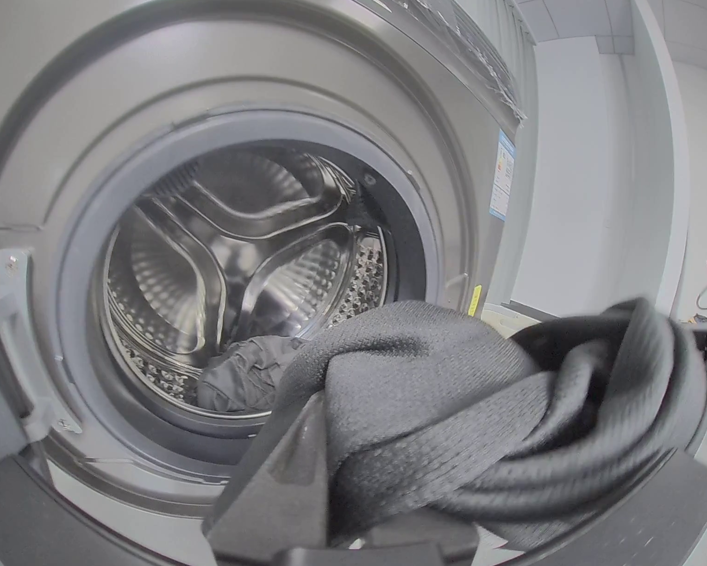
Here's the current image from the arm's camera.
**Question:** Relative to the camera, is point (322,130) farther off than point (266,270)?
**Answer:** No

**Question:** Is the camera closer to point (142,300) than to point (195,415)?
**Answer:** No

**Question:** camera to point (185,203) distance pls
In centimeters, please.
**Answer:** Somewhere near 31.4 centimetres.

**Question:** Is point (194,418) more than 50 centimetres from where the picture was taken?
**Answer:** No

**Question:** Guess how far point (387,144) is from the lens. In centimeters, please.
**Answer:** Point (387,144) sits about 16.2 centimetres away.

